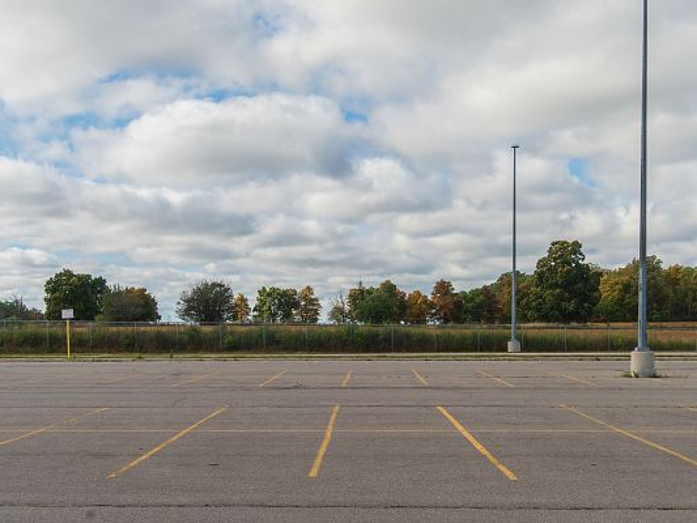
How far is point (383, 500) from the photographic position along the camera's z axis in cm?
797

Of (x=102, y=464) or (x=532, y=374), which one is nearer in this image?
(x=102, y=464)

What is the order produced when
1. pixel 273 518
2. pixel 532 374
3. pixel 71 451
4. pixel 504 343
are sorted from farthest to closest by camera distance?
pixel 504 343, pixel 532 374, pixel 71 451, pixel 273 518

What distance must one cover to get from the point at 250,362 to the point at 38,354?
17.8 meters

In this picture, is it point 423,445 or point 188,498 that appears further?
point 423,445

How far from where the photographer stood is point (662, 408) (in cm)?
1590

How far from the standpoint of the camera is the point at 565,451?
10.7 metres

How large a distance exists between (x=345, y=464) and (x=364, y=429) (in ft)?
10.0

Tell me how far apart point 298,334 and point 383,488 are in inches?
1628

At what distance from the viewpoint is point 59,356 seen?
43172 millimetres

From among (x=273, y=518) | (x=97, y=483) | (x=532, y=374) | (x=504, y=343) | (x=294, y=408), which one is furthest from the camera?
(x=504, y=343)

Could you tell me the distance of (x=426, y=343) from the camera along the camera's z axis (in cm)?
4922

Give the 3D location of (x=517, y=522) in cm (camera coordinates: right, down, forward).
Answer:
(159, 245, 715)

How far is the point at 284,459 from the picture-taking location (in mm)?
10261

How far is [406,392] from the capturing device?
1924 cm

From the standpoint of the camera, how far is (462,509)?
300 inches

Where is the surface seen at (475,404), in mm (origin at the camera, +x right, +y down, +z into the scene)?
(2754, 3111, 16526)

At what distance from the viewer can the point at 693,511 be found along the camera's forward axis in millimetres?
7500

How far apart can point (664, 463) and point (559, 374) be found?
16370 millimetres

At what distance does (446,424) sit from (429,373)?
1339 cm

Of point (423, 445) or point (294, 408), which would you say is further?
point (294, 408)

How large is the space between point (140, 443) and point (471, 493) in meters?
5.54

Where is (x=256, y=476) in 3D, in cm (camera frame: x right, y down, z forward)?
(-110, 258, 918)
